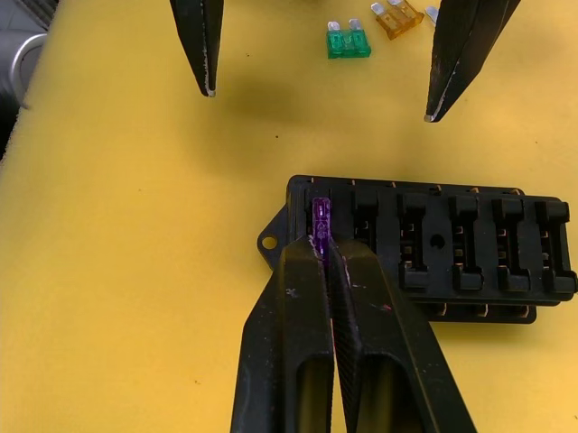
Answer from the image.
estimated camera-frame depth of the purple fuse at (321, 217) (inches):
4
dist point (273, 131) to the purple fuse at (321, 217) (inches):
2
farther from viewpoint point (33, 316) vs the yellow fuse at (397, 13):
yellow fuse at (397, 13)
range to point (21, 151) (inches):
5
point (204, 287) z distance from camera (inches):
5
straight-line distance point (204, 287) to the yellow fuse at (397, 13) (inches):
6
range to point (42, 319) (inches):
5
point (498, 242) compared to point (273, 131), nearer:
point (498, 242)
